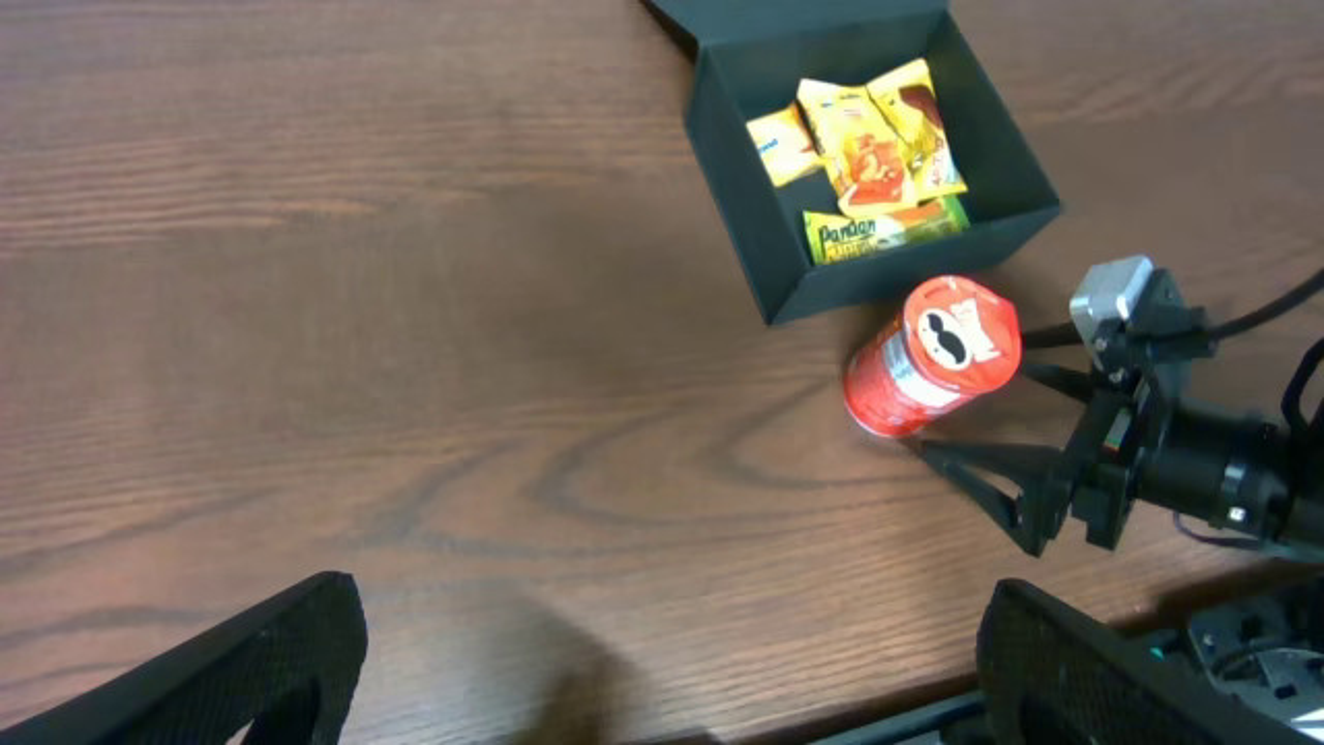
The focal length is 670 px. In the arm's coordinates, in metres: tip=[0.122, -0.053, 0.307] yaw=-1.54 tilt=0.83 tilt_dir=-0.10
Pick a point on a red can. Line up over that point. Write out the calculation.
Red can: pixel (940, 359)
Spot straight below the gripper: (585, 623)
Offset right in the picture ≈ 0.183 m
Offset up in the picture ≈ 0.137 m
Picture right, in the arm's axes = (cos(yaw), sin(yaw)) = (cos(-1.54), sin(-1.54)) = (0.031, -1.000)
Picture up, in the arm's axes = (-sin(yaw), cos(yaw)) = (1.000, 0.031)
Move = offset right × picture right + offset up × picture up = 0.183 × (0.031, -1.000) + 0.137 × (1.000, 0.031) = (0.143, -0.179) m
Target = tip + move = (0.122, -0.053) + (0.143, -0.179) = (0.265, -0.232) m
Length of the move = √(0.143² + (-0.179)²) = 0.229 m
Lined up already (within 0.02 m)? 0.229 ≥ 0.02, so no
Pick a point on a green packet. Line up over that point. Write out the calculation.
Green packet: pixel (830, 236)
Spot straight below the gripper: (585, 623)
Offset right in the picture ≈ 0.159 m
Offset up in the picture ≈ 0.258 m
Picture right, in the arm's axes = (cos(yaw), sin(yaw)) = (cos(-1.54), sin(-1.54)) = (0.031, -1.000)
Picture up, in the arm's axes = (-sin(yaw), cos(yaw)) = (1.000, 0.031)
Move = offset right × picture right + offset up × picture up = 0.159 × (0.031, -1.000) + 0.258 × (1.000, 0.031) = (0.263, -0.151) m
Target = tip + move = (0.122, -0.053) + (0.263, -0.151) = (0.385, -0.204) m
Length of the move = √(0.263² + (-0.151)²) = 0.303 m
Lined up already (within 0.02 m)? 0.303 ≥ 0.02, so no
